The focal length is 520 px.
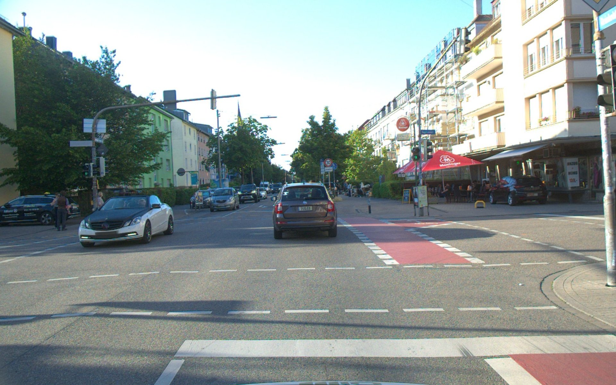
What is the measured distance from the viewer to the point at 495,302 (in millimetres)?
6487

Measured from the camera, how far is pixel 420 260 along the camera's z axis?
32.0ft

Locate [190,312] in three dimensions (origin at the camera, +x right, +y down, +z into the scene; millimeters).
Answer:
(-1462, 1398, 6166)

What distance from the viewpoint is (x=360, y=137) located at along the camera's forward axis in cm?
7586

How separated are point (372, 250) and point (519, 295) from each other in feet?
15.1

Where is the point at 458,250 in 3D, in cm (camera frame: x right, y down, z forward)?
(303, 121, 1082)

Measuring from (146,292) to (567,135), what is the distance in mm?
22356

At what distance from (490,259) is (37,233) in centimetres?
2028

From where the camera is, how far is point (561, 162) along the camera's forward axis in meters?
26.0

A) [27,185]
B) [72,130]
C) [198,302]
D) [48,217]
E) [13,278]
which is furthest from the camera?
[27,185]

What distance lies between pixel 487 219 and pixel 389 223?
3432 millimetres

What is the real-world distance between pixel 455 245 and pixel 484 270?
2.93 metres

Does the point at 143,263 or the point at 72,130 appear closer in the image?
the point at 143,263

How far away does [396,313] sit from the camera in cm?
601

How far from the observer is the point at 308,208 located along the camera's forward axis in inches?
511

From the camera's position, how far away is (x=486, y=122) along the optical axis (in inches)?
1544

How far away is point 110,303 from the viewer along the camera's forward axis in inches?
265

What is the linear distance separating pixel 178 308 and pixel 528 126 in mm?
26337

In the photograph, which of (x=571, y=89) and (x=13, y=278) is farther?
(x=571, y=89)

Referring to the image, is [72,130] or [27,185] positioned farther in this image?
[27,185]

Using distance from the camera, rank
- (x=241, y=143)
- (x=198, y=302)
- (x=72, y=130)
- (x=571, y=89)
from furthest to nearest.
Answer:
(x=241, y=143), (x=72, y=130), (x=571, y=89), (x=198, y=302)

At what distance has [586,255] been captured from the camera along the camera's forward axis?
9682mm

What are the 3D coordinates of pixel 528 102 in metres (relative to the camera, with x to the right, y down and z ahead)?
(11.86, -4.55, 28.49)
